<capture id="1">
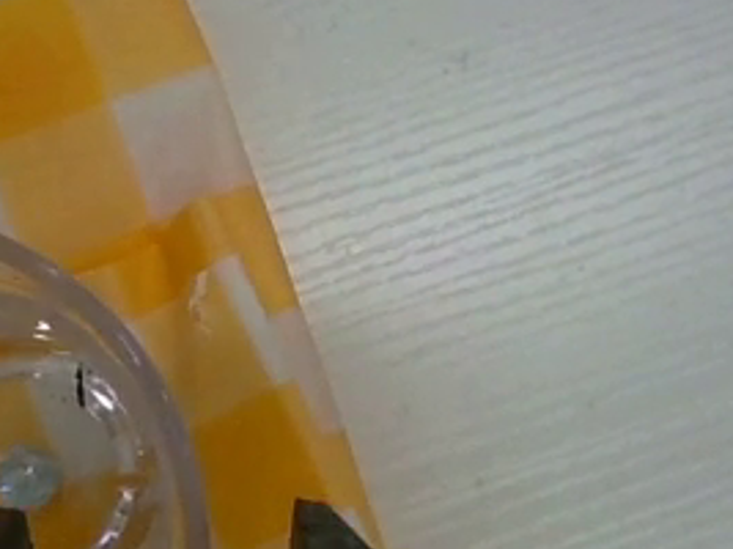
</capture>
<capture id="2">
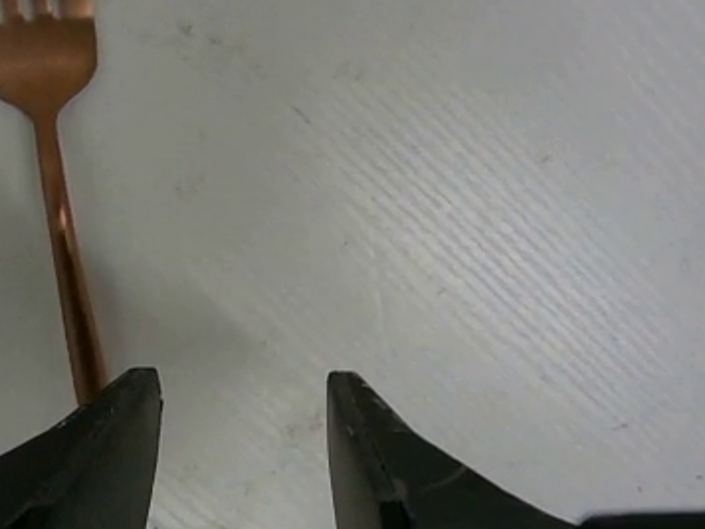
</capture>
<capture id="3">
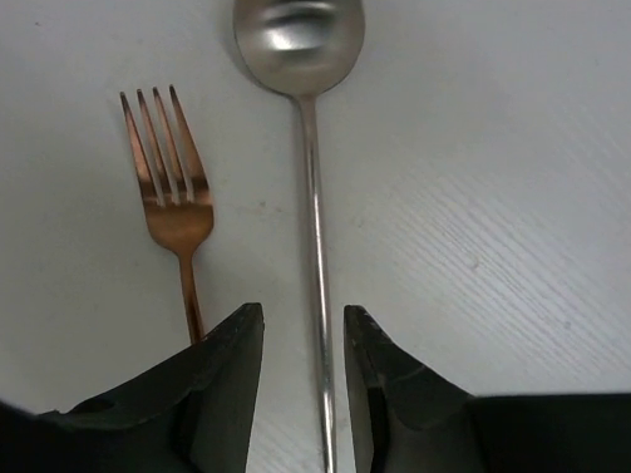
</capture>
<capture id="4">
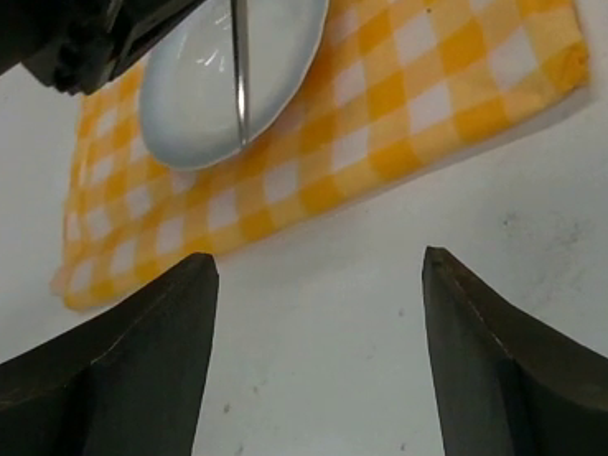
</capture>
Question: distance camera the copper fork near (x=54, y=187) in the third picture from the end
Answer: Somewhere near 16.0 cm.

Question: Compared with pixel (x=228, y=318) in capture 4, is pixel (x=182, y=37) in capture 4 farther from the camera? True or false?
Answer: True

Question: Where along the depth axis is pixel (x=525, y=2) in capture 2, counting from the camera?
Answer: Looks like 18.8 cm.

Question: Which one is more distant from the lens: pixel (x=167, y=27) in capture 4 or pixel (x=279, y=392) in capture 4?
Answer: Pixel (x=279, y=392) in capture 4 is deeper.

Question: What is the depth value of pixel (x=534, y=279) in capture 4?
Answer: That's 28.9 cm.

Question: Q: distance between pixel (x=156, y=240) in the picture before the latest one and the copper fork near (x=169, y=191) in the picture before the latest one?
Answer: My estimate is 2.0 cm.

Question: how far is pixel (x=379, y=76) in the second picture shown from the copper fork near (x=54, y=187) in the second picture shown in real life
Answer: About 7.7 cm apart.

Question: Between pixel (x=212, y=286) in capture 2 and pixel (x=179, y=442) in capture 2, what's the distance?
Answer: Roughly 3.9 cm.

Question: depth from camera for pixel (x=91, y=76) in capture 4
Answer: I'd estimate 26.6 cm.

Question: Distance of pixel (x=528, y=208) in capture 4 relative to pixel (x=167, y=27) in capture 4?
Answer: Looks like 18.4 cm.

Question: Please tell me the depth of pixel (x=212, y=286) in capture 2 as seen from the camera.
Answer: I'd say 17.8 cm.

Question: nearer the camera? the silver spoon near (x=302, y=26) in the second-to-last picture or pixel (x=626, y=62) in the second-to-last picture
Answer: Going with the silver spoon near (x=302, y=26) in the second-to-last picture.

